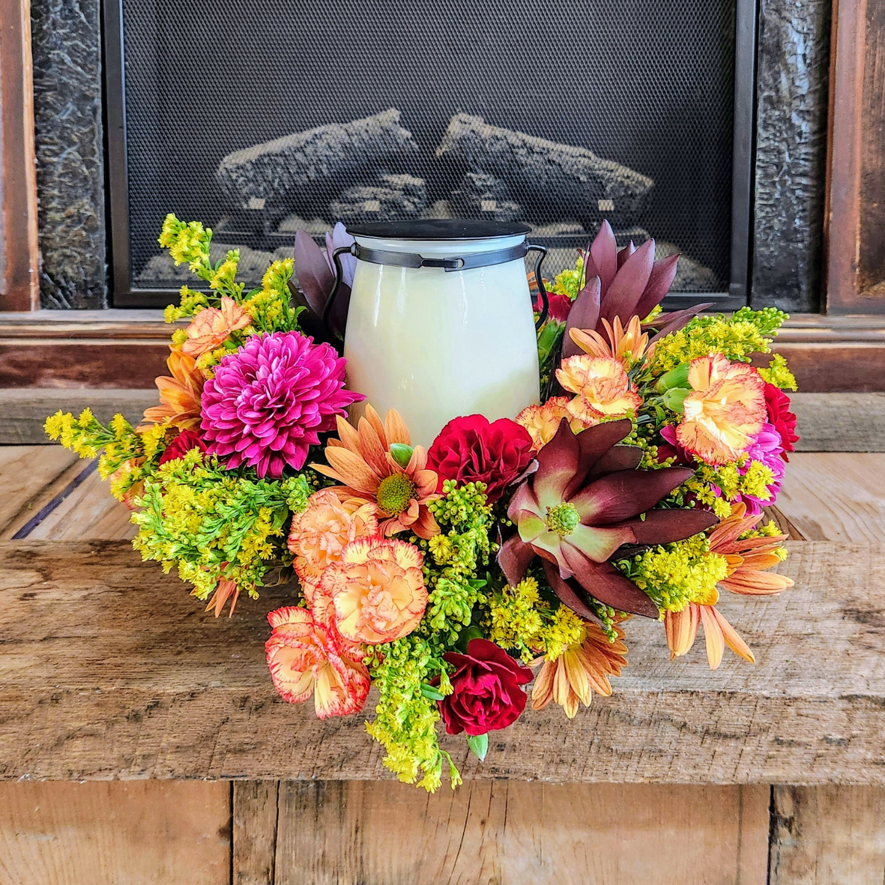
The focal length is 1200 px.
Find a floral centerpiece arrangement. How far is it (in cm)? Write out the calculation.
Position in the image: (465, 502)
Endpoints: (46, 427), (768, 502)
Apparent size = sqrt((768 - 46)^2 + (502 - 427)^2) = 726 px
True size ≈ 35.7 cm
Distance from the camera = focal length * true size / apparent size = 1200 * 35.7 / 726 = 59.0 cm
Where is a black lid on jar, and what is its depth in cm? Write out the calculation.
Position in the image: (439, 229)
Endpoints: (347, 229), (529, 229)
Apparent size = 529 - 347 = 182 px
True size ≈ 9.5 cm
Distance from the camera = focal length * true size / apparent size = 1200 * 9.5 / 182 = 62.6 cm
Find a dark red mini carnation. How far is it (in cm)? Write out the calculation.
Position in the image: (481, 453)
Endpoints: (427, 453), (534, 453)
Apparent size = 534 - 427 = 107 px
True size ≈ 5.2 cm
Distance from the camera = focal length * true size / apparent size = 1200 * 5.2 / 107 = 58.3 cm
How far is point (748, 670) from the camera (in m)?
0.64
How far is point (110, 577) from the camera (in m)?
0.72
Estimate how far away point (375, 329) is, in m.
0.65
